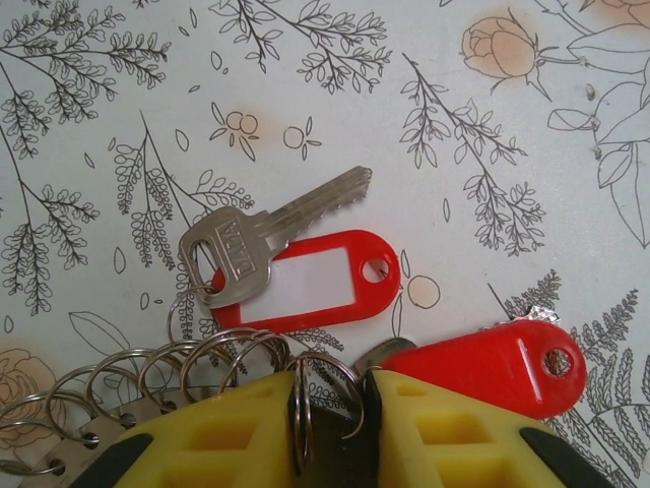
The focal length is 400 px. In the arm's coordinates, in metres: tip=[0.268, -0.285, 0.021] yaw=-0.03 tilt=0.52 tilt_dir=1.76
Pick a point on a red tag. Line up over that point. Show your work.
Red tag: at (305, 283)
Spot straight below the gripper: (338, 382)
Gap right in the picture ≈ -0.009 m
Gap up in the picture ≈ 0.025 m
Picture right, in the arm's axes = (cos(yaw), sin(yaw)) = (cos(-0.03), sin(-0.03)) = (1.000, -0.030)
Picture up, in the arm's axes = (-sin(yaw), cos(yaw)) = (0.030, 1.000)
Move = gap right * picture right + gap up * picture up = -0.009 * (1.000, -0.030) + 0.025 * (0.030, 1.000) = (-0.008, 0.025) m
New position = tip + move = (0.268, -0.285) + (-0.008, 0.025) = (0.260, -0.260) m
Distance to move = sqrt((-0.008)^2 + 0.025^2) = 0.026 m
Already lined up (within 0.02 m)? 0.026 >= 0.02, so no
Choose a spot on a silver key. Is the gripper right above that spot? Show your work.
Silver key: at (266, 232)
Spot straight below the gripper: (338, 382)
Gap right in the picture ≈ -0.018 m
Gap up in the picture ≈ 0.038 m
Picture right, in the arm's axes = (cos(yaw), sin(yaw)) = (cos(-0.03), sin(-0.03)) = (1.000, -0.030)
Picture up, in the arm's axes = (-sin(yaw), cos(yaw)) = (0.030, 1.000)
Move = gap right * picture right + gap up * picture up = -0.018 * (1.000, -0.030) + 0.038 * (0.030, 1.000) = (-0.017, 0.039) m
New position = tip + move = (0.268, -0.285) + (-0.017, 0.039) = (0.251, -0.246) m
Distance to move = sqrt((-0.017)^2 + 0.039^2) = 0.043 m
Lined up (within 0.02 m)? 0.043 >= 0.02, so no
